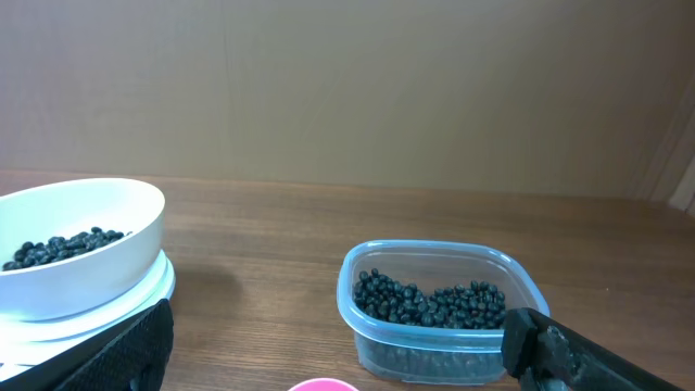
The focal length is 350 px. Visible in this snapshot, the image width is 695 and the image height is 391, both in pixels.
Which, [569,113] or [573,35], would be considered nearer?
[573,35]

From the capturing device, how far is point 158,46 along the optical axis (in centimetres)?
55.1

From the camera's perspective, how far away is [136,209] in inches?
14.95

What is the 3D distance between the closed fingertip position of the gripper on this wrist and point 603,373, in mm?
57

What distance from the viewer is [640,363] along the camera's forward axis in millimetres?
311

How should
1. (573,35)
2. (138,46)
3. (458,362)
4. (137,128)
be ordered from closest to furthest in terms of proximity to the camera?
(458,362) → (573,35) → (138,46) → (137,128)

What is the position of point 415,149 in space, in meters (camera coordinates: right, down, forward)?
(0.123, -0.079, 0.606)

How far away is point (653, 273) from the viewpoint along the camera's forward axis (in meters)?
0.432

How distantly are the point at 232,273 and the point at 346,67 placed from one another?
35.1 cm

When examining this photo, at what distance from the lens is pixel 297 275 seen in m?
0.406

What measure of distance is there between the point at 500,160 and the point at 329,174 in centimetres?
29.8

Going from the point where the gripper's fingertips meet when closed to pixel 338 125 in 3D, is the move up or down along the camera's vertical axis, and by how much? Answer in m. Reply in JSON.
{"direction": "up", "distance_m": 0.152}

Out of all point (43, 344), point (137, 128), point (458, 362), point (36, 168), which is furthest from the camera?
point (36, 168)

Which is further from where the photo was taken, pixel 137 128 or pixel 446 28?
pixel 137 128

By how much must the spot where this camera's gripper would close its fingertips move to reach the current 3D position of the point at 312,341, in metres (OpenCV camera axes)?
(-0.029, 0.099, 0.227)

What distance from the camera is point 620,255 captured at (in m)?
0.465

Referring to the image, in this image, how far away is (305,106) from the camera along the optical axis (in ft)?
1.914

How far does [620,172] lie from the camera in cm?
60.5

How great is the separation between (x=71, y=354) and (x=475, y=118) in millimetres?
599

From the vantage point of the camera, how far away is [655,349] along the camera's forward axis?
326 millimetres

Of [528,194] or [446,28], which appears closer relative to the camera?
[446,28]

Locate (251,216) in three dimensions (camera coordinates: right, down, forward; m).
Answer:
(-0.137, 0.032, 0.523)

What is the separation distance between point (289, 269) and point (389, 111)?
31.2 centimetres

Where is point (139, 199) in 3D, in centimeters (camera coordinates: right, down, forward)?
(-21.9, 0.5, 37.5)

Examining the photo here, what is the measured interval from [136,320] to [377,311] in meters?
0.253

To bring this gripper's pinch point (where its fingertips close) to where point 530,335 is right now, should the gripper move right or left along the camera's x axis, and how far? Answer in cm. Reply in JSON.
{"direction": "right", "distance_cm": 4.6}

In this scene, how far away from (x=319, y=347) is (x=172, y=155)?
47.6cm
